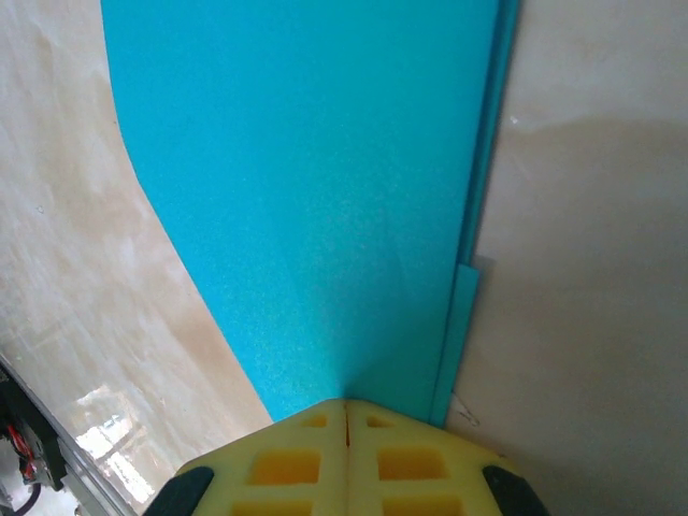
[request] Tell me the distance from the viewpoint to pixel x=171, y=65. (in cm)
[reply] 8.9 centimeters.
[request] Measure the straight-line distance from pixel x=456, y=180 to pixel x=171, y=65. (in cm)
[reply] 6.7 centimeters.
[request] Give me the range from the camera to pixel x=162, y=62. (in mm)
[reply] 90 millimeters.
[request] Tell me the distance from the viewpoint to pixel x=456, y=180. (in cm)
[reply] 5.9 centimeters.
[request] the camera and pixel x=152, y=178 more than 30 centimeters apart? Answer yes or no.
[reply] No.
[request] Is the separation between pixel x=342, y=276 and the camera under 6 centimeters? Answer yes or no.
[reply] No.
